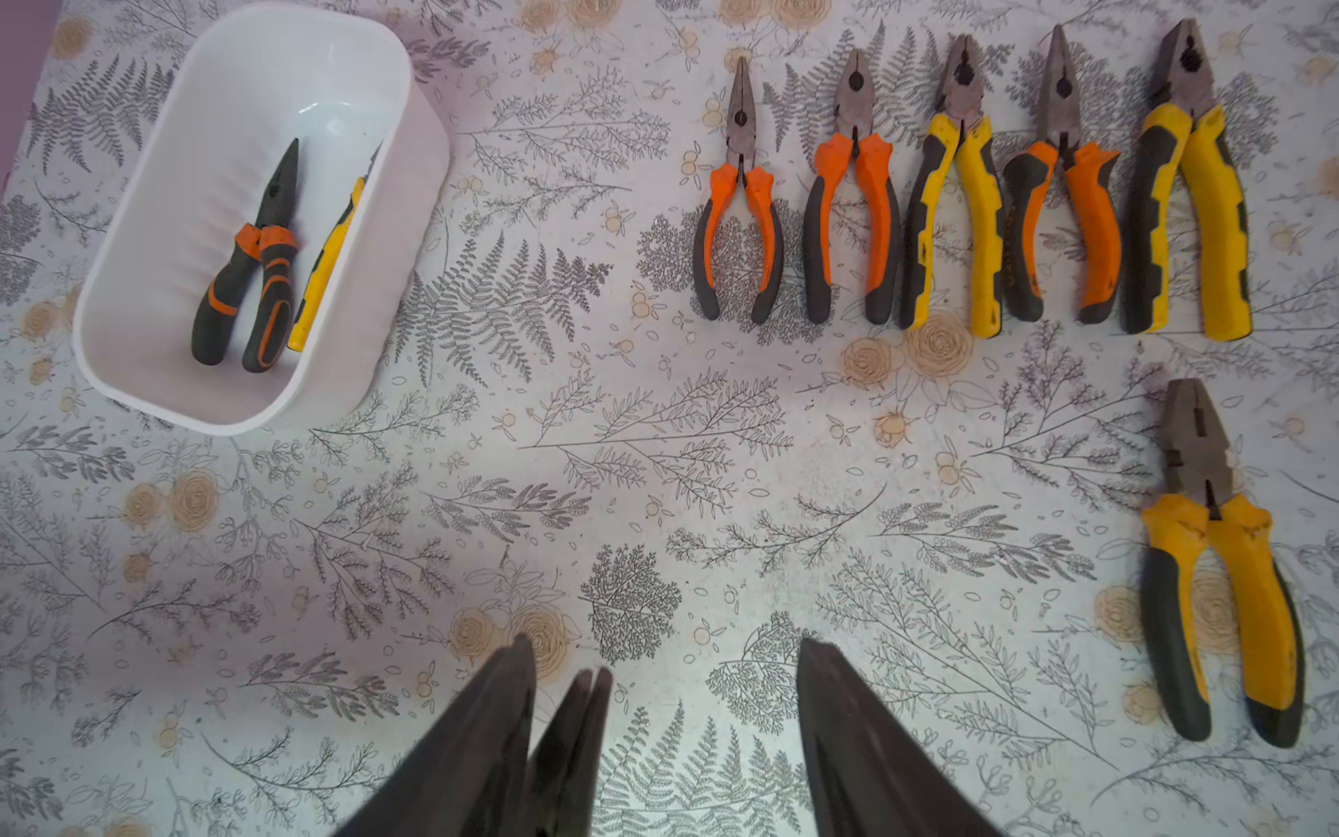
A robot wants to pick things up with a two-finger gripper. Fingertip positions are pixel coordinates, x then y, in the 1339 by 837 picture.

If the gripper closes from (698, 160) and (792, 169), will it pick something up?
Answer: Yes

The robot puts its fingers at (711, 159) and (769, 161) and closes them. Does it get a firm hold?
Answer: Yes

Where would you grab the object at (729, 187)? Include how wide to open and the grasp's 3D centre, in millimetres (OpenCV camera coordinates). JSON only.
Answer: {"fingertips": [[695, 187], [789, 196]], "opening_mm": 60, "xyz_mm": [54, -131, 304]}

